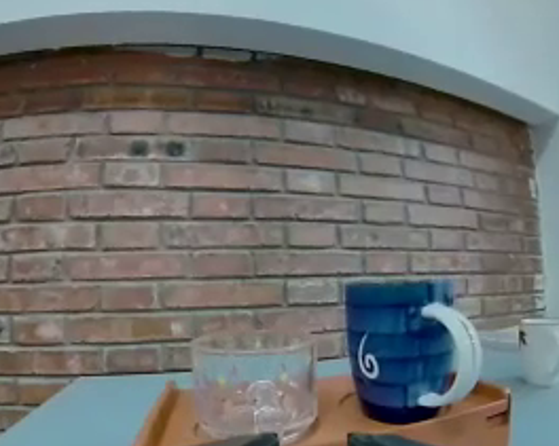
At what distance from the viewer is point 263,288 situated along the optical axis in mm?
608

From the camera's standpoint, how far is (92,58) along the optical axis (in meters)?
0.63

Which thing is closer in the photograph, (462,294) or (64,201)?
(64,201)

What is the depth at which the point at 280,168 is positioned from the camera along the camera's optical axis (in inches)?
26.32

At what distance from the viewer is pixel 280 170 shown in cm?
66.7

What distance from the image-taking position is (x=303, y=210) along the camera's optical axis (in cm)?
66.0

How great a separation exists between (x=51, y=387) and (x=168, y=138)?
0.53 m

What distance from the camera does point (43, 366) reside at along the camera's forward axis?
488mm

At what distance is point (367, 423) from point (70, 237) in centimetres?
59.8

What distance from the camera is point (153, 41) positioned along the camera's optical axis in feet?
2.01

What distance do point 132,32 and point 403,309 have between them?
2.279 ft

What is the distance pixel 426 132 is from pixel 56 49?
0.89 m

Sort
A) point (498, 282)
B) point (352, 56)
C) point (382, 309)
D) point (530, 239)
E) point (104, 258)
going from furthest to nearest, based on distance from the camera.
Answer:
point (530, 239) → point (498, 282) → point (352, 56) → point (104, 258) → point (382, 309)

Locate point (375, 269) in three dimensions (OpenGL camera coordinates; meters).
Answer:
(0.209, -0.098, -0.668)

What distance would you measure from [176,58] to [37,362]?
26.48 inches

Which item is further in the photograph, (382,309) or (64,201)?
(64,201)

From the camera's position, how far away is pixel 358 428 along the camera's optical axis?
16.2 centimetres

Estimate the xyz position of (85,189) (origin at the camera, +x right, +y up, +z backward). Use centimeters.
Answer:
(-36.9, 7.5, -57.8)

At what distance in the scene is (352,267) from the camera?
0.66 meters

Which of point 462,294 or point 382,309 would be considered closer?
point 382,309

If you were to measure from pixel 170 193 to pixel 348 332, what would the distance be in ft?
1.65

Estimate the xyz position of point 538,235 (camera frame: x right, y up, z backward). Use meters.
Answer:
(0.800, -0.009, -0.819)

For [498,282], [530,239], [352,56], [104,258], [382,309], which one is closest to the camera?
[382,309]
